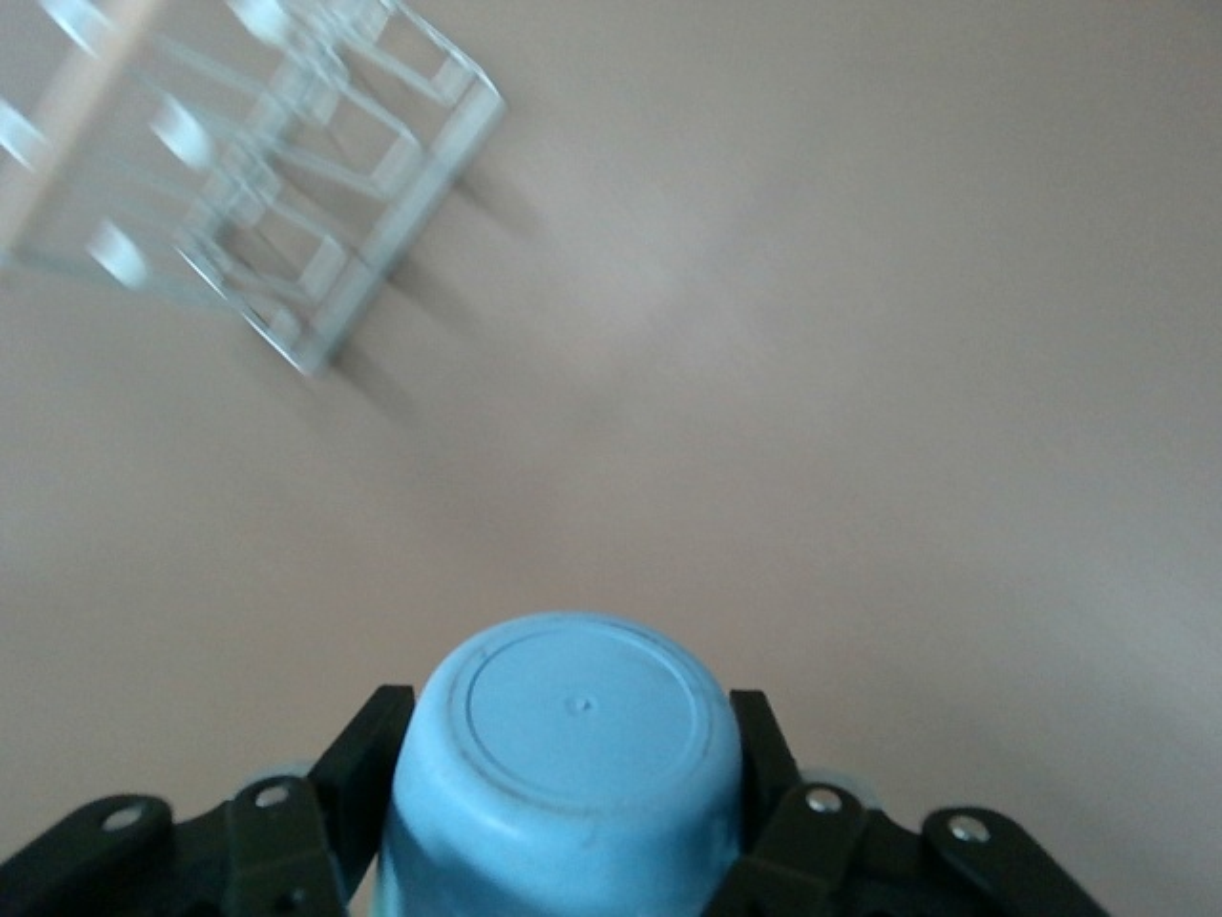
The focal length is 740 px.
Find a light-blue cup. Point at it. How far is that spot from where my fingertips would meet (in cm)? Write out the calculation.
Where the fingertips would meet: at (570, 746), depth ≈ 16.4 cm
Light-blue cup: at (569, 772), depth ≈ 12.8 cm
Ahead = object depth - fingertip depth = 12.8 - 16.4 = -3.6 cm
Right of the fingertips ≈ 0.2 cm
Down from the fingertips ≈ -0.9 cm
Total distance = √(ahead² + right² + down²) = √((-3.6)² + 0.2² + (-0.9)²) = 3.7 cm
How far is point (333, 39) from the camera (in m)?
0.50
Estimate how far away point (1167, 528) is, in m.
0.37
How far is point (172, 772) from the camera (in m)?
0.55
